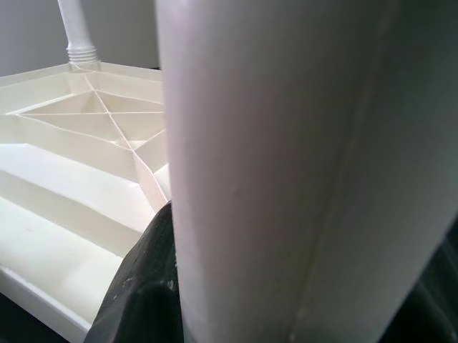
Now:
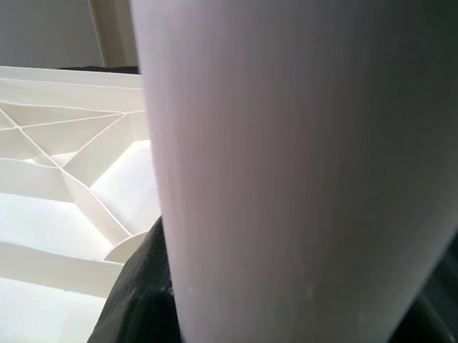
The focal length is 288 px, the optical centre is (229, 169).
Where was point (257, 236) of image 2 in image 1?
[229, 208]
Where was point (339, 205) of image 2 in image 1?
[308, 189]
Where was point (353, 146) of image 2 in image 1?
[325, 126]
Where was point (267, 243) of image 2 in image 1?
[236, 216]
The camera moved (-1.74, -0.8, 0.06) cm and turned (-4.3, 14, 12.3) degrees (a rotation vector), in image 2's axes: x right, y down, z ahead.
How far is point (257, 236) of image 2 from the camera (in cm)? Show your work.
Same point in image 1: (229, 208)
Lens distortion: small
Corrected for the turn = (229, 208) rotated by (4.3, -14, -12.3) degrees = (164, 194)
Parallax in x = 164 - 257 = -93 px
Pixels from centre = 164 - 229 = -65 px
Depth = (focal length × move right - pixels from centre × move ahead) / parallax = (288 × (-1.74) - (-65) × 0.06) / (-93) = (-501.12 - (-3.9)) / (-93) = -497.22 / (-93) = 5.3 cm
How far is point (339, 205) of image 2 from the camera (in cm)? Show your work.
Same point in image 1: (308, 189)
Lens distortion: small
Corrected for the turn = (308, 189) rotated by (4.3, -14, -12.3) degrees = (236, 158)
Parallax in x = 236 - 339 = -103 px
Pixels from centre = 236 - 229 = 7 px
Depth = (focal length × move right - pixels from centre × move ahead) / parallax = (288 × (-1.74) - 7 × 0.06) / (-103) = (-501.12 - 0.42) / (-103) = -501.54 / (-103) = 4.9 cm
